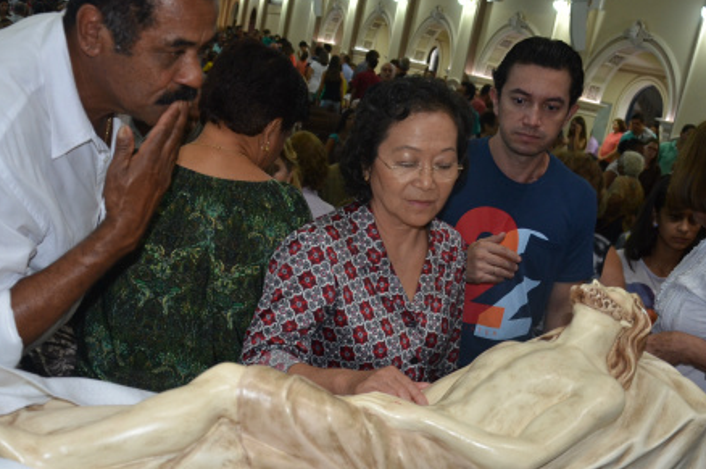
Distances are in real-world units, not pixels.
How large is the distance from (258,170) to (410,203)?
617mm

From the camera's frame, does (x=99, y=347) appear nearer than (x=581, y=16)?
Yes

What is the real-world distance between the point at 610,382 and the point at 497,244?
2.57ft

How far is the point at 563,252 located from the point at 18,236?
1.83 metres

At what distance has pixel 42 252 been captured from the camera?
154 cm

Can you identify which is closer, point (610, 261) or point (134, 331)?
point (134, 331)

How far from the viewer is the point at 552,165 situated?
2681mm

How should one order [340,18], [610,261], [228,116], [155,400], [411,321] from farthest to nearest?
1. [340,18]
2. [610,261]
3. [228,116]
4. [411,321]
5. [155,400]

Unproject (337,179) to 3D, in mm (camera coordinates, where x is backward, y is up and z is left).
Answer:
(-4768, 345, 99)

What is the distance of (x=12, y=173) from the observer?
1376 mm

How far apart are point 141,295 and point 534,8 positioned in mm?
15635

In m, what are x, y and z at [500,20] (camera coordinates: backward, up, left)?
(-17.21, 4.79, -3.30)

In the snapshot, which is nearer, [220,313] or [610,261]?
[220,313]

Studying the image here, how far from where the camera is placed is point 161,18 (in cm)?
152

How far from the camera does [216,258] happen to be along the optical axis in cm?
209

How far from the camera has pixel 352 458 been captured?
1337 mm

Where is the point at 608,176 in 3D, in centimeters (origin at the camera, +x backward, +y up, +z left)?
(-741, 56, -248)

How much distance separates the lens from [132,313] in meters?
2.01

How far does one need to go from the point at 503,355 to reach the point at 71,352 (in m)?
1.22

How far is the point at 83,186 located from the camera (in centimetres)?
165

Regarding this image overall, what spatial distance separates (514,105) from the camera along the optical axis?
101 inches

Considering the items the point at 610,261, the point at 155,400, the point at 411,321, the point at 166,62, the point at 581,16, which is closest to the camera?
the point at 155,400

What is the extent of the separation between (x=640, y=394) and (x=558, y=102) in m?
1.20
